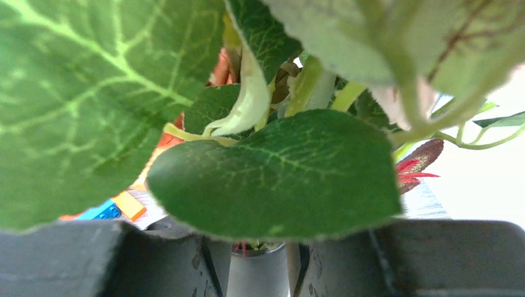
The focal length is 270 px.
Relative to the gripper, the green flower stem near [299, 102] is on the right.
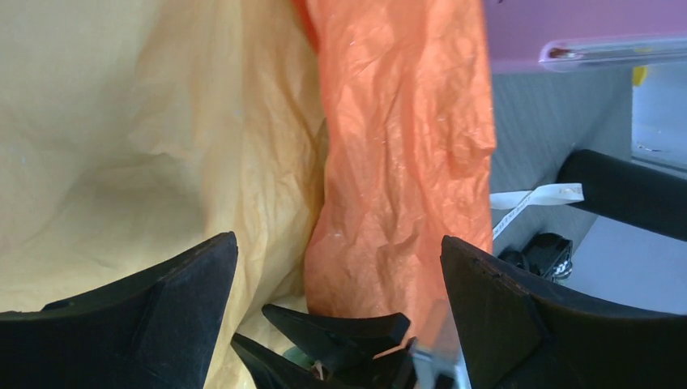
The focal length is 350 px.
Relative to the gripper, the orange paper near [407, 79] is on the right.
